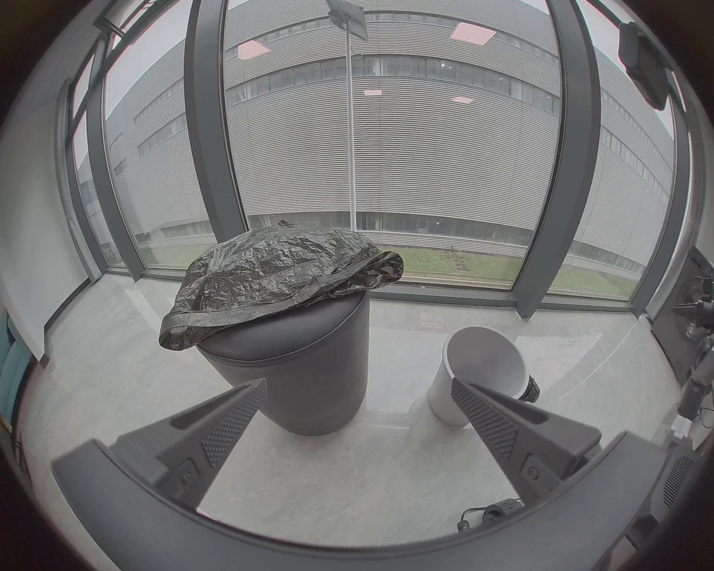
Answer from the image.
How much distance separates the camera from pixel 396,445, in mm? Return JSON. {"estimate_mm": 440}
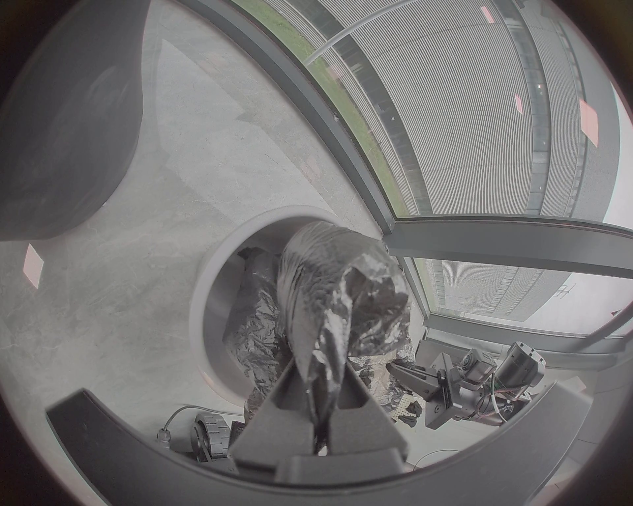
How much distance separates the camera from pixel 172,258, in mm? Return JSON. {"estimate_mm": 257}
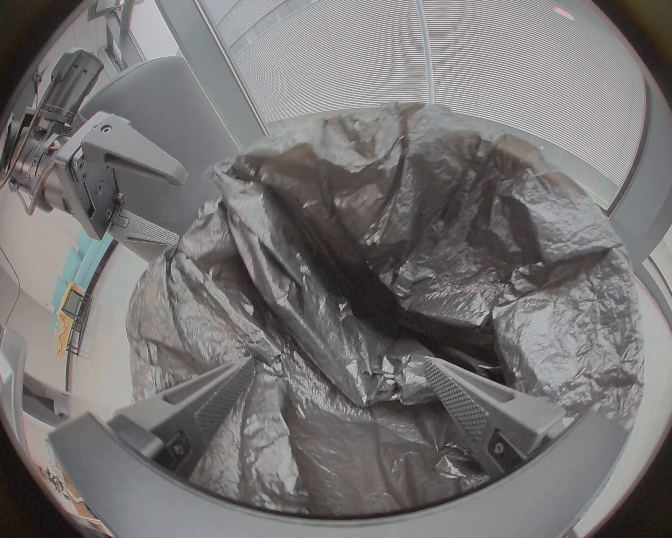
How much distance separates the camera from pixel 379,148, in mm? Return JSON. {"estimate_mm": 91}
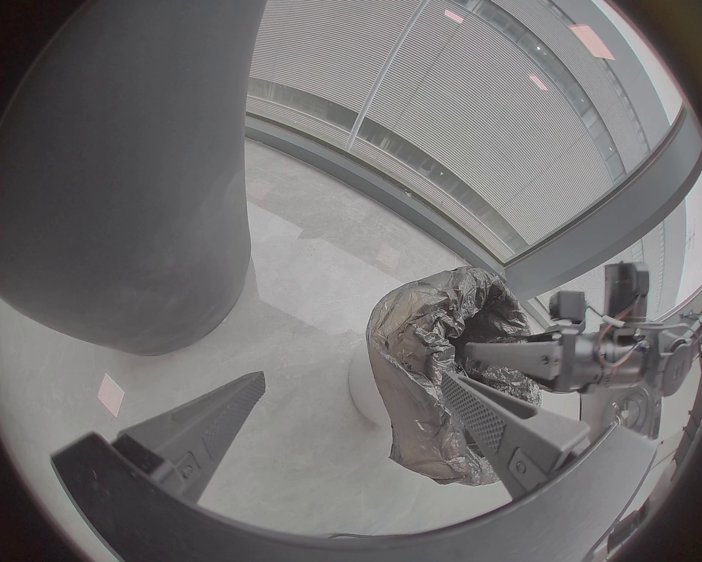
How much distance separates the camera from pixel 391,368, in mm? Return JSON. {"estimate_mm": 132}
